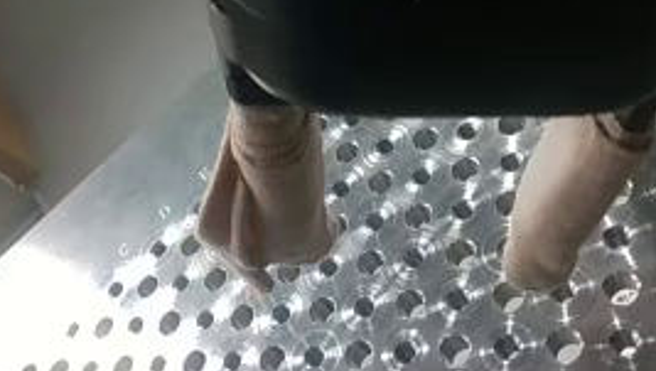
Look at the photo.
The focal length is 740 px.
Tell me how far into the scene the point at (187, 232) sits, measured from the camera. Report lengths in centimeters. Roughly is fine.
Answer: 27cm
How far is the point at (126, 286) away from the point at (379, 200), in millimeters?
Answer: 97mm
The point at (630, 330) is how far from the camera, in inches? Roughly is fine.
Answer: 7in
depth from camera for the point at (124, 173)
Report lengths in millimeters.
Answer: 302mm
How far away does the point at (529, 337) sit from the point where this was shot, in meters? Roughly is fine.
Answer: 0.19m
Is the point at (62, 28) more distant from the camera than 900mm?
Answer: yes
